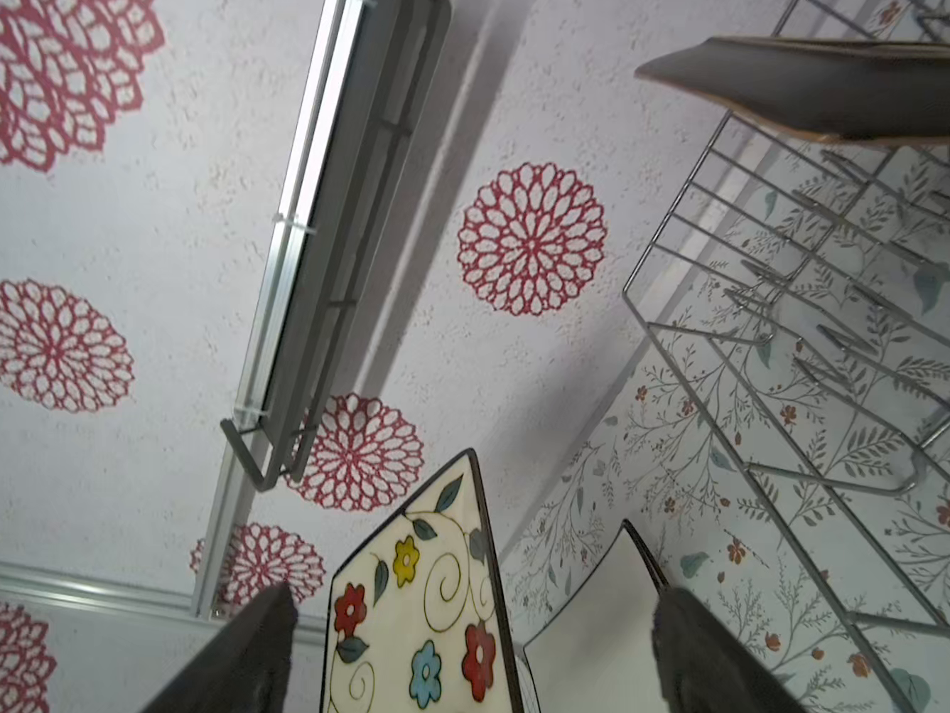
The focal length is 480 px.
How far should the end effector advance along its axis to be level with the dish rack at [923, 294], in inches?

Approximately 8.7 inches.

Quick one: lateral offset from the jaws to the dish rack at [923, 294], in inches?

11.4 inches to the right.

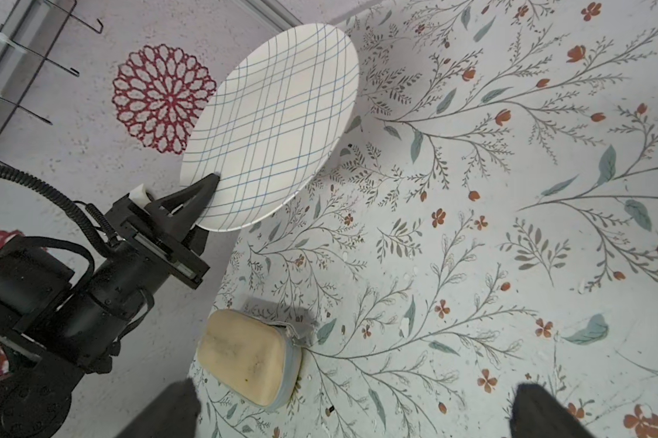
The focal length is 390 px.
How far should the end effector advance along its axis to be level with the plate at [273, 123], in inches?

Approximately 14.0 inches.

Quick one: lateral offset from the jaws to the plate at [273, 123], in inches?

3.5 inches to the left.

